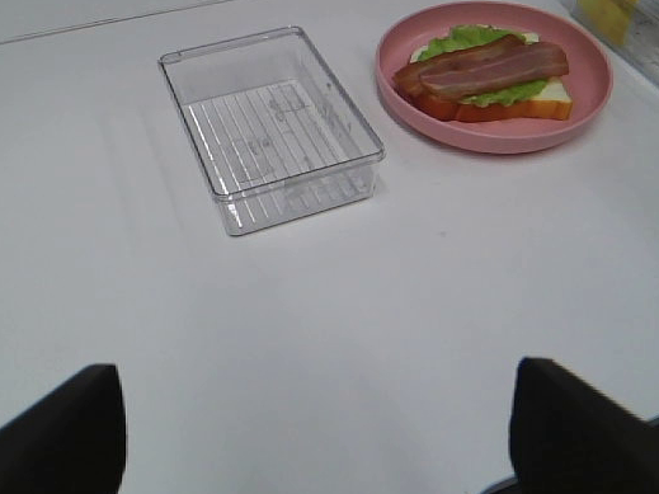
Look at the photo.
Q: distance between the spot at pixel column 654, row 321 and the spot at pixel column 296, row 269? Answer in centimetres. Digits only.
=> 24.4
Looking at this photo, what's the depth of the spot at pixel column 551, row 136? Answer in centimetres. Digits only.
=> 51.5
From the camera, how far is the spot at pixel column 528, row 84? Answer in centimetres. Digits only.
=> 55.1
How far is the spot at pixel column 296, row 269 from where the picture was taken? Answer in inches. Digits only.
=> 17.8
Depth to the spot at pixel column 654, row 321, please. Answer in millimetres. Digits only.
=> 427
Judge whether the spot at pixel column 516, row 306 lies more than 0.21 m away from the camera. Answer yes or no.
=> yes
